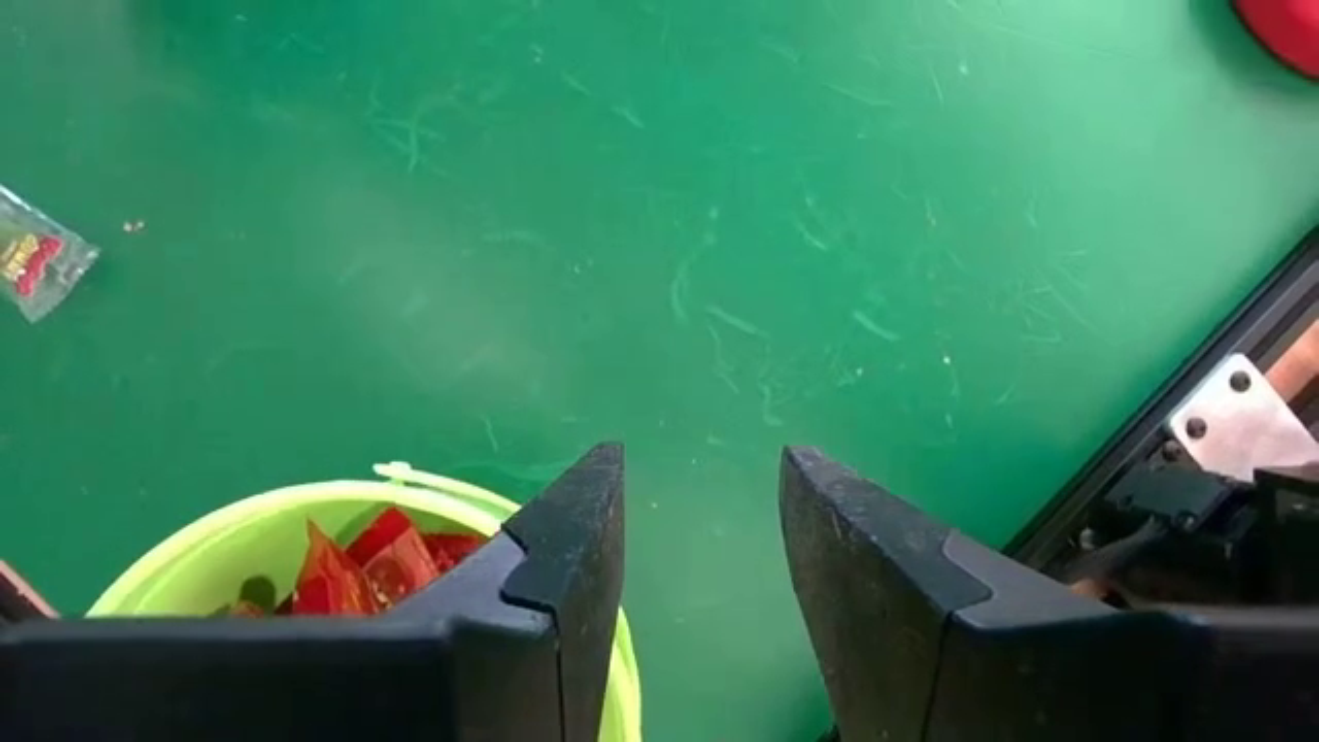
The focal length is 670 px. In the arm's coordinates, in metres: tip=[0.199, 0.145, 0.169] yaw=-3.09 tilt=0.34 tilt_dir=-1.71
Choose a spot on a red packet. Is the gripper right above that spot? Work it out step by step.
Red packet: at (332, 594)
Going straight down, the gripper lands at: (651, 397)
Gap right in the picture ≈ -0.105 m
Gap up in the picture ≈ -0.056 m
Picture right, in the arm's axes = (cos(yaw), sin(yaw)) = (cos(-3.09), sin(-3.09)) = (-0.999, -0.052)
Picture up, in the arm's axes = (-sin(yaw), cos(yaw)) = (0.052, -0.999)
Move = gap right × picture right + gap up × picture up = -0.105 × (-0.999, -0.052) + (-0.056) × (0.052, -0.999) = (0.102, 0.061) m
Goal = tip + move = (0.199, 0.145) + (0.102, 0.061) = (0.301, 0.206) m
Length of the move = √(0.102² + 0.061²) = 0.119 m
Lined up (within 0.02 m)? 0.119 ≥ 0.02, so no
